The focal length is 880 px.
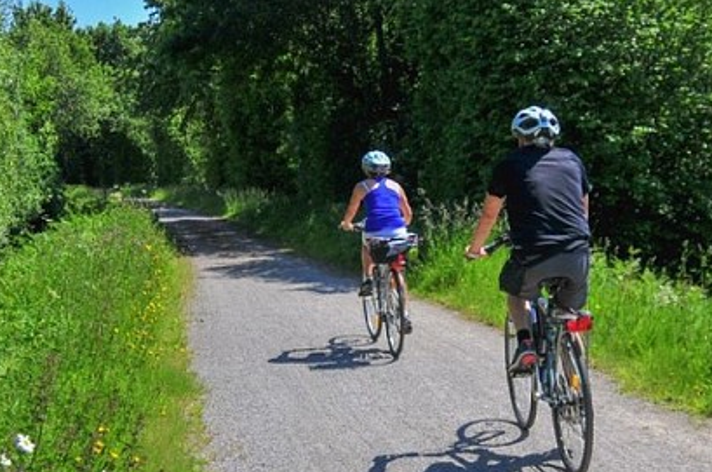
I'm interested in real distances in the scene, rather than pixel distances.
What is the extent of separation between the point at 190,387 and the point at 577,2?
10155mm

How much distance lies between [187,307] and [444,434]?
7.20m

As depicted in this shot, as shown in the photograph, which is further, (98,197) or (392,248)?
(98,197)

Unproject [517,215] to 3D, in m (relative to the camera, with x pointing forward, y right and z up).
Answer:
(5.79, 1.04, 0.14)

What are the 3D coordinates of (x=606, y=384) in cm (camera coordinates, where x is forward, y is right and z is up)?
(792, 216, -127)

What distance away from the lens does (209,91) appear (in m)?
34.1

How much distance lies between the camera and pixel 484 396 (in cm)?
742

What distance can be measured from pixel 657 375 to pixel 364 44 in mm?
19124

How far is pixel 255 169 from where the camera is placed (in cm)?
3840

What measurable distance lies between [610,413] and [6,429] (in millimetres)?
4501

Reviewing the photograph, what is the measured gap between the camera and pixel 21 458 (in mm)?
4056

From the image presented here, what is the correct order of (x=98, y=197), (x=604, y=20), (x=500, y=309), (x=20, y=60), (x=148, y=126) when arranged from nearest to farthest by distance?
(x=500, y=309) < (x=604, y=20) < (x=20, y=60) < (x=98, y=197) < (x=148, y=126)

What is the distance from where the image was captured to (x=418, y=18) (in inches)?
671

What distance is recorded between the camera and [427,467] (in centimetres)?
580

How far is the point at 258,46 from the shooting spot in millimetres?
24736

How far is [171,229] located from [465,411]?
76.7ft

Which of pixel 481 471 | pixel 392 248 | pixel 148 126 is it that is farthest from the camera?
pixel 148 126

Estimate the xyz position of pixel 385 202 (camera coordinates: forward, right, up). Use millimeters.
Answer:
(9437, 308, 361)

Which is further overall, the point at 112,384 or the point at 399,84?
the point at 399,84

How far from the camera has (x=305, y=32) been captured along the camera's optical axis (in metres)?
25.2

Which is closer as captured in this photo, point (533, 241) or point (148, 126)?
point (533, 241)

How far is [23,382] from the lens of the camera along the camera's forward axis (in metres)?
5.53

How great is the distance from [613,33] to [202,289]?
8.13m
